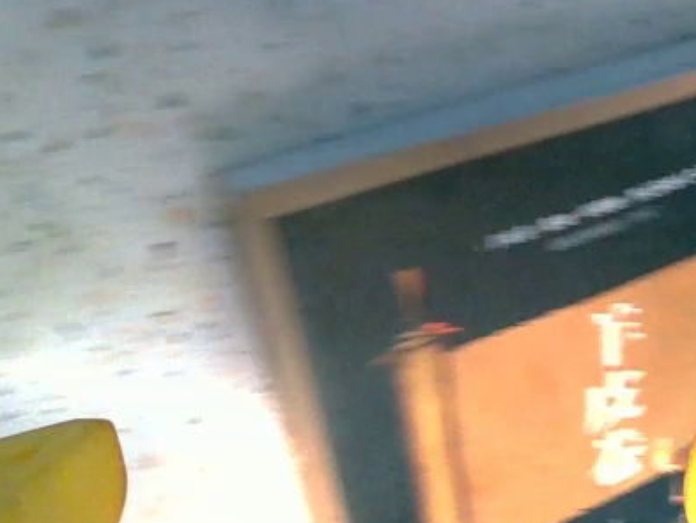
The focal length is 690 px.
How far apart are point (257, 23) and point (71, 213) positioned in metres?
0.045

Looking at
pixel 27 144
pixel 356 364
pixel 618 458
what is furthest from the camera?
pixel 618 458

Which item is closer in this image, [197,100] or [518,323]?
[197,100]

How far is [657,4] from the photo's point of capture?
0.144 m

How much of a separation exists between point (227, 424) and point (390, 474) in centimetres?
3.4

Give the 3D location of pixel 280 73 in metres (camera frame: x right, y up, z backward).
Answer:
(-0.012, 0.033, -0.121)

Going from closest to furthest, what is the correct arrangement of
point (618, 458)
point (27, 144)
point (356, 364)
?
point (27, 144), point (356, 364), point (618, 458)

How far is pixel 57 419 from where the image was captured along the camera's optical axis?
0.129 metres

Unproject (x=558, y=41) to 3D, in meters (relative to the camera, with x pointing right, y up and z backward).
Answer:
(0.044, 0.046, -0.139)

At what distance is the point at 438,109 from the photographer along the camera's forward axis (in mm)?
134

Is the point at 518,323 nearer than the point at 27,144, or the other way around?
the point at 27,144

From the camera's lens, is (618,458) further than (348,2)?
Yes

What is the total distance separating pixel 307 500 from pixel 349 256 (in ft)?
0.169

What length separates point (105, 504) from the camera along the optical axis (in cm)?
9.5

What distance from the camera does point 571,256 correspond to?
0.455 ft

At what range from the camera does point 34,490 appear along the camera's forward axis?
0.078 meters

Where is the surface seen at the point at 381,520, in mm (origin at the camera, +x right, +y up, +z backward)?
(7, -53, -147)

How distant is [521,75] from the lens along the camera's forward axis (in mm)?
138

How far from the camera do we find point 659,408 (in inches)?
6.51

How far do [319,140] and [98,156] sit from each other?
3.8cm

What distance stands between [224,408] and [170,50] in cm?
6.9

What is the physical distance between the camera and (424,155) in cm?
11.9

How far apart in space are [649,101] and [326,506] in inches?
4.04
